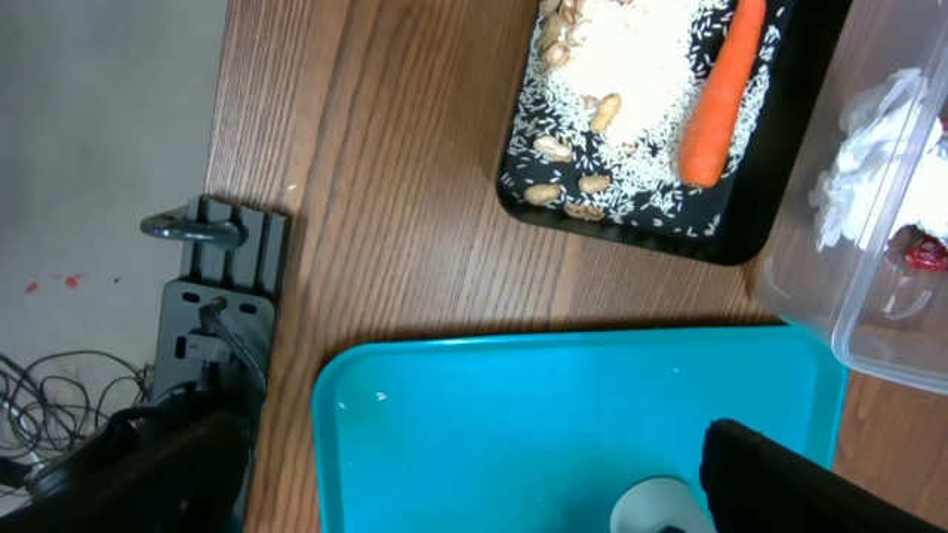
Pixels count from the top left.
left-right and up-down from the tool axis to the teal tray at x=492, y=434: Right by 1.3 centimetres; down by 21.0 centimetres
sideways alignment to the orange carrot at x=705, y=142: Right by 14.9 centimetres
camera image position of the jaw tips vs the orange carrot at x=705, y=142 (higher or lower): Lower
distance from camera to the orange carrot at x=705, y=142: 31.0 centimetres
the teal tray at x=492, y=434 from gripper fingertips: 29.6 centimetres
